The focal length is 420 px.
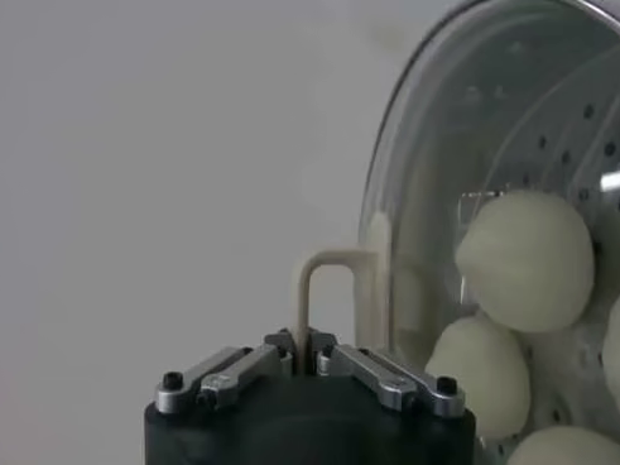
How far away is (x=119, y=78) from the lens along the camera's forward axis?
0.496 meters

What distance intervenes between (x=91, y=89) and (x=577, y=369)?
1.790 feet

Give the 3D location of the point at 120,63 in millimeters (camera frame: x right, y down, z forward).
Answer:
(-233, -207, 496)

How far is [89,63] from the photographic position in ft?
1.613

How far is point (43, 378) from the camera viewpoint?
47.8 centimetres

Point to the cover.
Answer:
[470,152]

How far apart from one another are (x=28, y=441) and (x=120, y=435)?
112mm

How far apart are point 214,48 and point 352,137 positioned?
204mm

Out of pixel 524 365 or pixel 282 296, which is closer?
pixel 524 365

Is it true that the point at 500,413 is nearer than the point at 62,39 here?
Yes

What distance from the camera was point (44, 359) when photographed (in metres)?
0.479

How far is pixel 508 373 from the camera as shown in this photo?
259 millimetres

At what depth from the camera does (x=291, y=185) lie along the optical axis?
1.686 feet

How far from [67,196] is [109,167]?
0.061 m

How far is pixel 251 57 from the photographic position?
517 mm

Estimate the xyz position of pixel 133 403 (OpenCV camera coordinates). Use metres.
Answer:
(-0.216, 0.209, 0.489)

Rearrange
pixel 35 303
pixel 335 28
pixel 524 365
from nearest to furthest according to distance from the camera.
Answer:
pixel 524 365 → pixel 35 303 → pixel 335 28

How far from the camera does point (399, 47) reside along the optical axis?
0.544m
